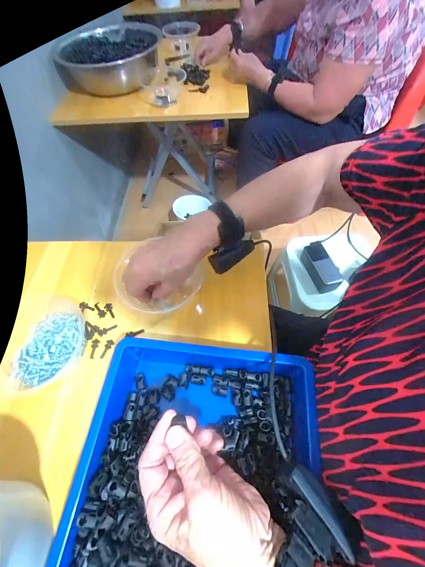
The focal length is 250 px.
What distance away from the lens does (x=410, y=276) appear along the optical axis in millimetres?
228

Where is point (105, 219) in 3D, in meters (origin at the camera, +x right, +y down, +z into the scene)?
(-0.465, -0.280, 1.084)

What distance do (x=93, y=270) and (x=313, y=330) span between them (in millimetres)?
438

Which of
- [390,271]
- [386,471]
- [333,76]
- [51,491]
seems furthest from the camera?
[333,76]

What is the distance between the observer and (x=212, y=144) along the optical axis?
1.485 m

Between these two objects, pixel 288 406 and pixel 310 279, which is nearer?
pixel 288 406

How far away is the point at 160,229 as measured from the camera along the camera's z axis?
35.87 inches

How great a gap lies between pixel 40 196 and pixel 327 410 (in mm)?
1020

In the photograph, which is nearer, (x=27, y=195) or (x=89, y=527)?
(x=89, y=527)

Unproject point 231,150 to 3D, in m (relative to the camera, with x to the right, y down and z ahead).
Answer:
(0.115, -0.792, 1.488)

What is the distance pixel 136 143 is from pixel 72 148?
1.256ft

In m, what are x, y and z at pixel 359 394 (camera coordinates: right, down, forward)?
(0.133, 0.101, 0.225)

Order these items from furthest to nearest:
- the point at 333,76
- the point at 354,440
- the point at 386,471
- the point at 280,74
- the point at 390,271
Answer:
the point at 280,74
the point at 333,76
the point at 390,271
the point at 354,440
the point at 386,471

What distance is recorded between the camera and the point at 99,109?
807 mm

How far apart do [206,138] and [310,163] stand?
1.321 m

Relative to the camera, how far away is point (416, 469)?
16.9 centimetres

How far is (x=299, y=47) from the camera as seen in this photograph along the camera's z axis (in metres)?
0.736

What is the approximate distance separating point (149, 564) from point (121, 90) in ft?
3.609

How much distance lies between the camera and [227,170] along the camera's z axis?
4.661ft

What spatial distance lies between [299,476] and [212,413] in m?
0.143

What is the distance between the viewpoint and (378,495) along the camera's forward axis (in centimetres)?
17.9

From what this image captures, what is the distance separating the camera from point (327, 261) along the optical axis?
66.5 cm

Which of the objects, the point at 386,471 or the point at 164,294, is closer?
the point at 386,471
